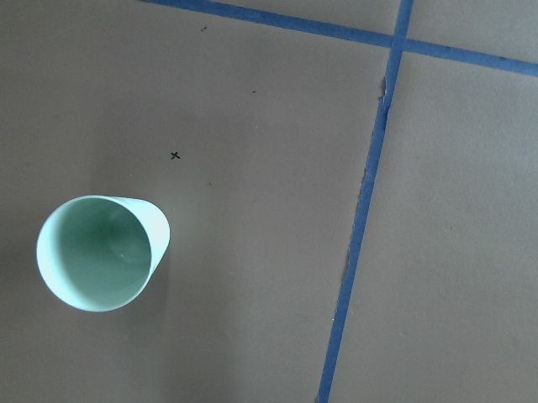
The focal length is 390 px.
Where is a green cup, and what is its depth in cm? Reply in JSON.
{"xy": [102, 243], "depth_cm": 32.2}
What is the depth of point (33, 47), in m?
0.318
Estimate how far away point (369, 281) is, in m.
0.338
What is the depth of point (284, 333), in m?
0.342
